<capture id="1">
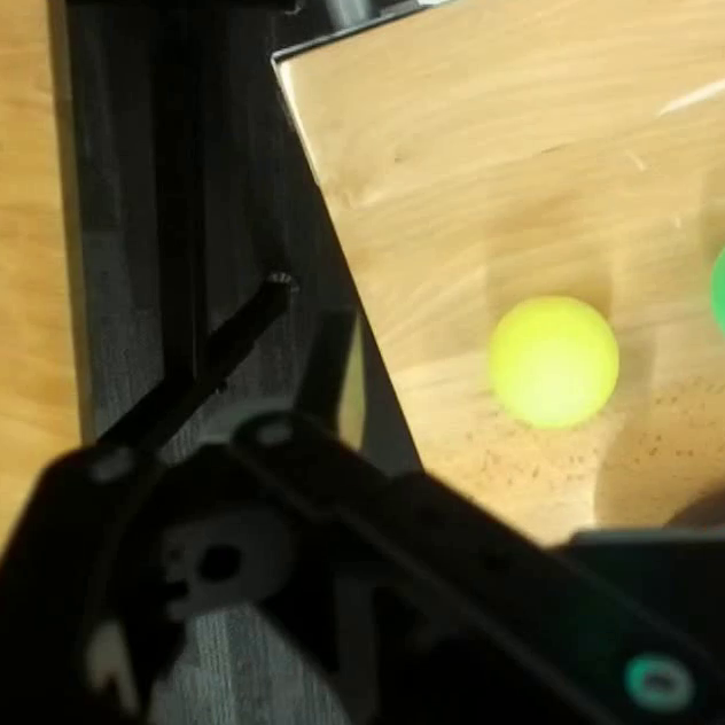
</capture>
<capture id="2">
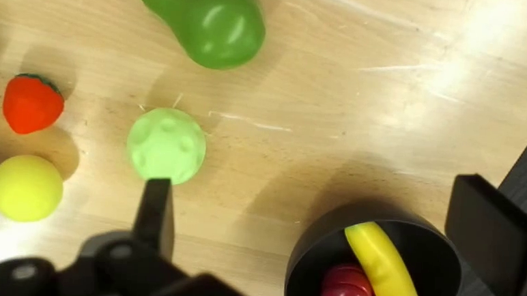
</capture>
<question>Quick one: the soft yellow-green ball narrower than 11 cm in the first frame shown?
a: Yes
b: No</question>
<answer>a</answer>
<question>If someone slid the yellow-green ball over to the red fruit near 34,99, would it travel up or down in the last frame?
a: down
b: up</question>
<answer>b</answer>
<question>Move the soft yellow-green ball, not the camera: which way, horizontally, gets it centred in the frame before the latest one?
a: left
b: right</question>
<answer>a</answer>
